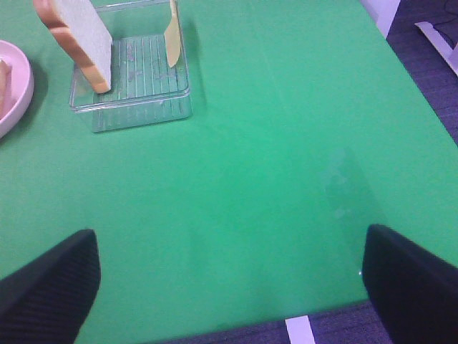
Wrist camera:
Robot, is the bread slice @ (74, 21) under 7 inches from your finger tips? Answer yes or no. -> No.
